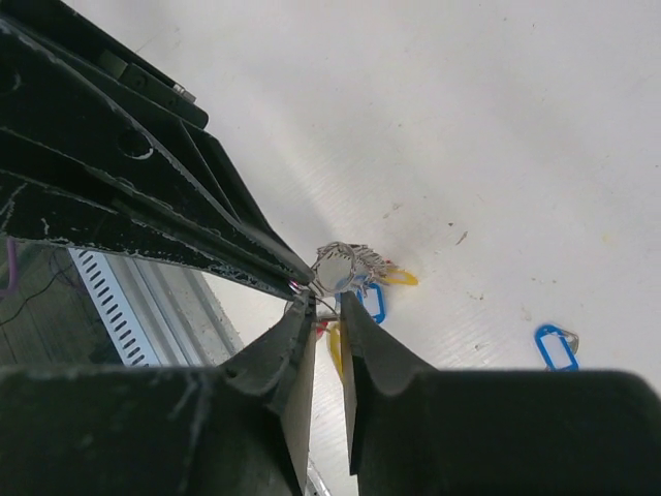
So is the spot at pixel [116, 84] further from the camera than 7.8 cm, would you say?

Yes

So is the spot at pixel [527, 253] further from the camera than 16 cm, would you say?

Yes

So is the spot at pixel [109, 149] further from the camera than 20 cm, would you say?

No

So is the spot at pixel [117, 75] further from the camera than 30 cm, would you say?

No

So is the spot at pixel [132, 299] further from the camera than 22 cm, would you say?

Yes

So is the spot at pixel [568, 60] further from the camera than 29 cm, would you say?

Yes

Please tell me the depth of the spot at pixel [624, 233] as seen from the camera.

Approximately 34.1 cm

